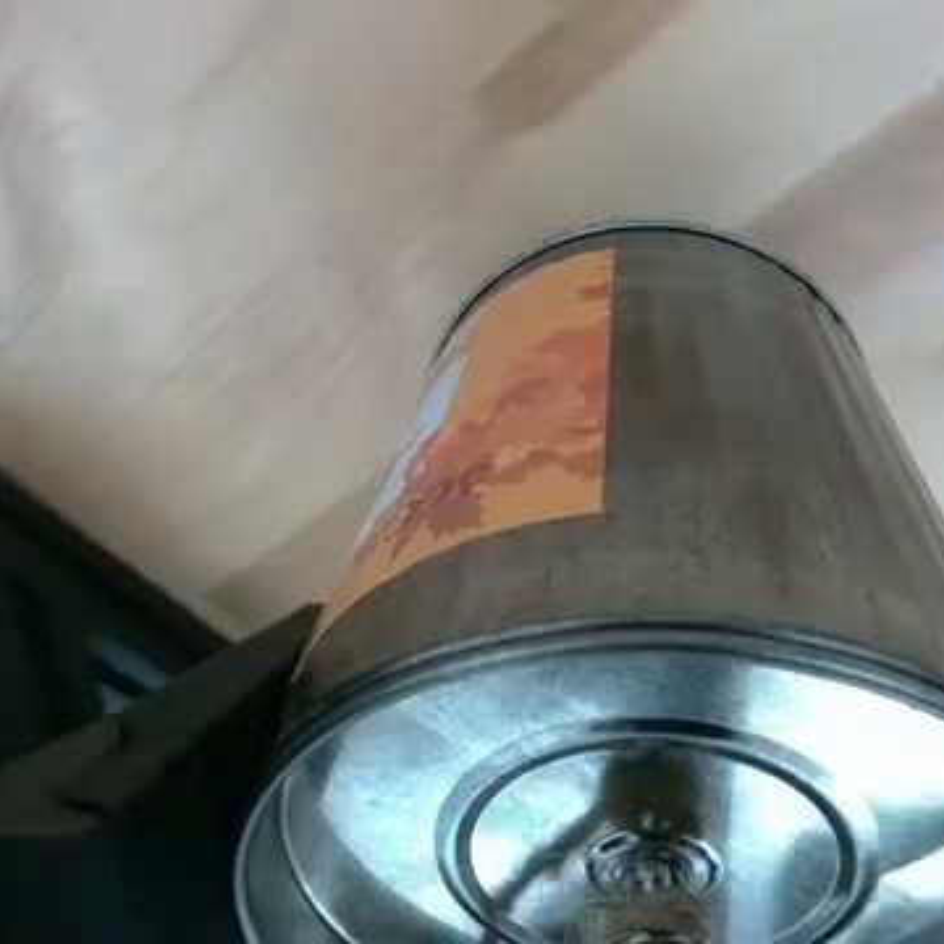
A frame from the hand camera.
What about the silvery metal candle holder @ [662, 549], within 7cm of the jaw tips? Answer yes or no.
yes
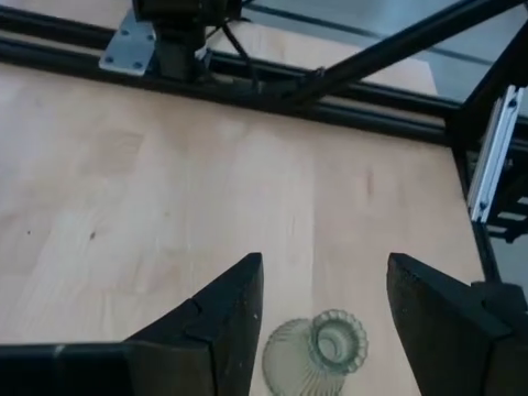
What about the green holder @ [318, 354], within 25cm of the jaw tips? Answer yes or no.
yes
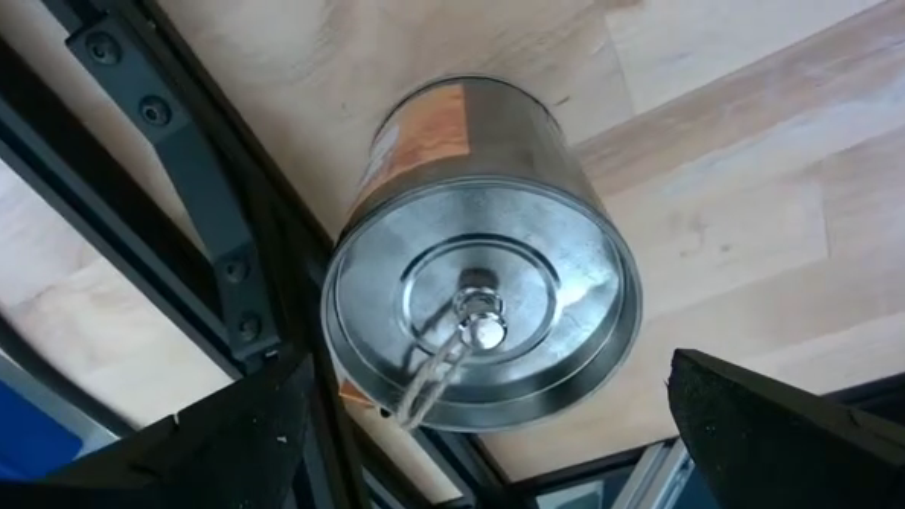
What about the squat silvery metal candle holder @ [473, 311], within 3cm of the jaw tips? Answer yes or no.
yes
